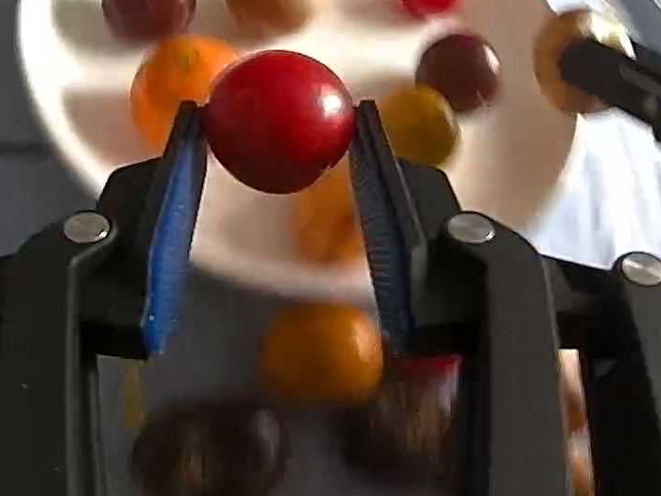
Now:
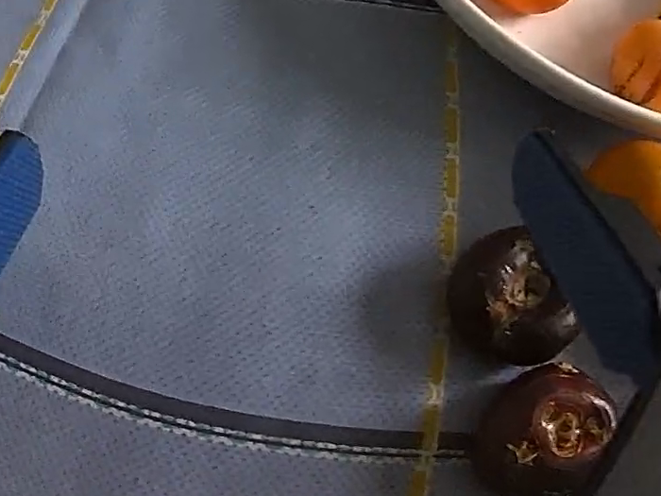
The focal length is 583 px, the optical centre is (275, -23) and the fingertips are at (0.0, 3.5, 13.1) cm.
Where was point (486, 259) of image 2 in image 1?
[165, 436]
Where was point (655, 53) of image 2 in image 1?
[332, 205]
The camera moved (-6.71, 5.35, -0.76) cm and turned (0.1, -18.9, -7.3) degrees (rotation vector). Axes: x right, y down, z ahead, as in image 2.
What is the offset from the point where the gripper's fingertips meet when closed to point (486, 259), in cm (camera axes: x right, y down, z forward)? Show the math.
In image 1: (165, 436)
Lens distortion: too large to triangulate
Depth by eye ≈ 14.3 cm
Right of the camera ≈ 6.0 cm
Down from the camera ≈ 8.0 cm
From the fingertips = (right, down, depth) − fingertips = (6.0, 8.0, 14.3) − (0.0, 3.5, 13.1) = (6.0, 4.5, 1.2) cm
Between the fingers? no
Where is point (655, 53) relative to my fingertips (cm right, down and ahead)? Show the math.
In image 1: (332, 205)
Lens distortion: significant, but it mostly cancels in the depth
With the camera's turn undone = (332, 205) rotated by (-0.1, 18.9, 7.3) degrees = (506, 244)
Shift in y = 244 − 53 = 191 px
Pixels from centre = 244 − (-23) = 267 px
Depth = (focal length × move down − pixels from centre × move ahead) / shift = (583 × 5.35 − 267 × (-0.76)) / 191 = (3119.05 − (-202.92)) / 191 = 3321.97 / 191 = 17.4 cm
Right of the camera ≈ 13.5 cm
Down from the camera ≈ 2.7 cm
From the fingertips = (right, down, depth) − fingertips = (13.5, 2.7, 17.4) − (0.0, 3.5, 13.1) = (13.5, -0.8, 4.3) cm
Between the fingers? no
